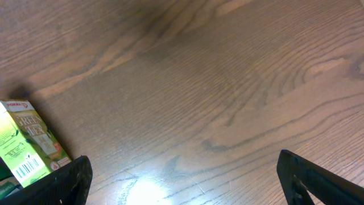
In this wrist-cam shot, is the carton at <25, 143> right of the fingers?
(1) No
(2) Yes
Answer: 1
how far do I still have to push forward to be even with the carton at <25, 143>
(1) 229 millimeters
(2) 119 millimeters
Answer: 2
